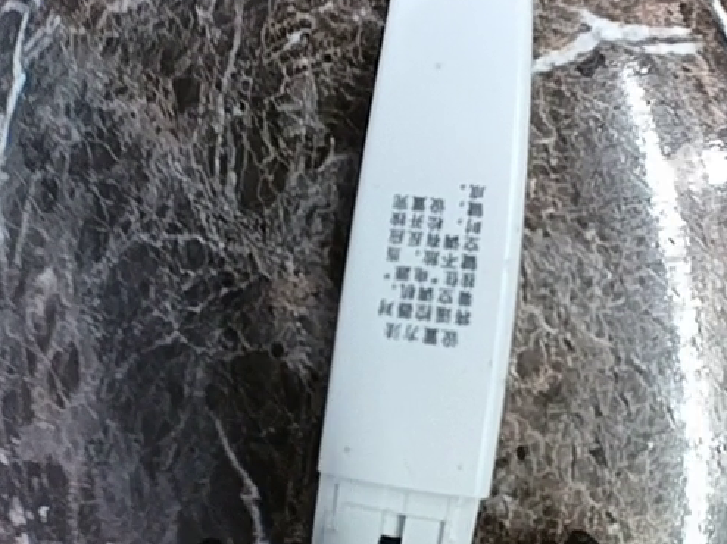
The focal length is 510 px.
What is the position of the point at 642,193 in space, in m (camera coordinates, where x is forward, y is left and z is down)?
(0.100, -0.062, -0.018)

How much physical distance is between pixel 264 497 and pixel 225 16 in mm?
131

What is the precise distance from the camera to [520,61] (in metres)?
0.084

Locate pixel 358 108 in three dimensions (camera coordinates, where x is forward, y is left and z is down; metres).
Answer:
(0.118, 0.001, -0.040)

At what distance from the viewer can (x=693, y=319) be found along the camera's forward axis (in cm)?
9.4

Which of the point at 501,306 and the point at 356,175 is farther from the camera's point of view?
the point at 356,175

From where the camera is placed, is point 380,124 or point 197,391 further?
point 197,391

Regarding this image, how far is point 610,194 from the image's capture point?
4.01 inches

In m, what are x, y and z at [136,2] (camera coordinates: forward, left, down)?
(0.143, 0.077, -0.091)

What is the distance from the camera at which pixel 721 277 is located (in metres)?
0.093

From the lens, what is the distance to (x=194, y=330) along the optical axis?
120mm

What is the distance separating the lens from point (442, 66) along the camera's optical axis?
8.6cm

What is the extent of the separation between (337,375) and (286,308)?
1.50 inches

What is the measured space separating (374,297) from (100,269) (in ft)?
0.296

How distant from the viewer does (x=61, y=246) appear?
0.442 feet

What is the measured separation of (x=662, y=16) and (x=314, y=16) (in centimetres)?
9.3

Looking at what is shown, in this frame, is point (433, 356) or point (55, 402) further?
point (55, 402)

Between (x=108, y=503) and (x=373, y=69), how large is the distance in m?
0.137

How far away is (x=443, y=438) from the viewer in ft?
0.247

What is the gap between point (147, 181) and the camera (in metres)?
0.130

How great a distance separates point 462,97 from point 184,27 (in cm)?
9.8
